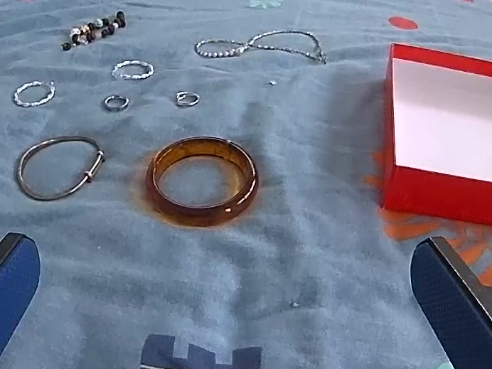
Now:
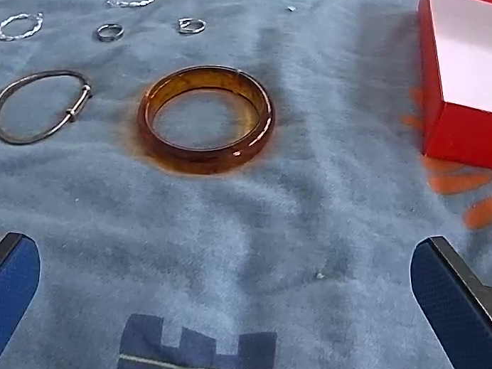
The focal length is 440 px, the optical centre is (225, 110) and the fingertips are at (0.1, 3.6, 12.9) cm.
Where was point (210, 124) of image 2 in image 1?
[205, 186]
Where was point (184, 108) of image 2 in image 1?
[183, 172]
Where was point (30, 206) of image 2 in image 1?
[59, 252]
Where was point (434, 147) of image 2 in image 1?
[390, 202]
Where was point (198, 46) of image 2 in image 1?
[193, 118]
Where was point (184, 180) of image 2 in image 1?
[186, 231]
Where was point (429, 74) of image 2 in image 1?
[388, 140]
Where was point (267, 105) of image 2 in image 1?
[252, 170]
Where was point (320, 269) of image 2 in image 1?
[294, 300]
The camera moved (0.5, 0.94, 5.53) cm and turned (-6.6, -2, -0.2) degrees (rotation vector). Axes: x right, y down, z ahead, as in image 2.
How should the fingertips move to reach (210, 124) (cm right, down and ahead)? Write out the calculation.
Same point in image 1: (205, 186)
Lens distortion: small
With the camera's turn undone = (205, 186) rotated by (6.6, 2, 0.2) degrees = (220, 135)
Parallax in y = 135 - 124 = 11 px
Pixels from centre = 135 - 110 = 25 px
Depth = (focal length * move down - pixels from centre * move ahead) / parallax = (440 * 0.94 - 25 * 5.53) / 11 = (413.6 - 138.25) / 11 = 275.35 / 11 = 25.0 cm
Right of the camera = (x - centre x) * depth / focal length = (210 - 225) * 25.0 / 440 = -0.9 cm
Down from the camera = (y - centre y) * depth / focal length = (124 - 110) * 25.0 / 440 = 0.8 cm
Offset = (right, down, depth) - fingertips = (-0.9, 0.8, 25.0) - (0.1, 3.6, 12.9) = (-1.0, -2.8, 12.1) cm
Between the fingers? no
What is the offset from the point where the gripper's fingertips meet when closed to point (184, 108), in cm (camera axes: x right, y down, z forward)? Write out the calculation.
Same point in image 1: (183, 172)
Lens distortion: small
With the camera's turn undone = (183, 172) rotated by (6.6, 2, 0.2) degrees = (199, 121)
Parallax in x = 199 - 184 = 15 px
Pixels from centre = 199 - 225 = -26 px
Depth = (focal length * move right - pixels from centre * move ahead) / parallax = (440 * 0.5 - (-26) * 5.53) / 15 = (220 - (-143.78)) / 15 = 363.78 / 15 = 24.3 cm
Right of the camera = (x - centre x) * depth / focal length = (184 - 225) * 24.3 / 440 = -2.3 cm
Down from the camera = (y - centre y) * depth / focal length = (108 - 110) * 24.3 / 440 = -0.1 cm
Offset = (right, down, depth) - fingertips = (-2.3, -0.1, 24.3) - (0.1, 3.6, 12.9) = (-2.4, -3.7, 11.4) cm
Between the fingers? no
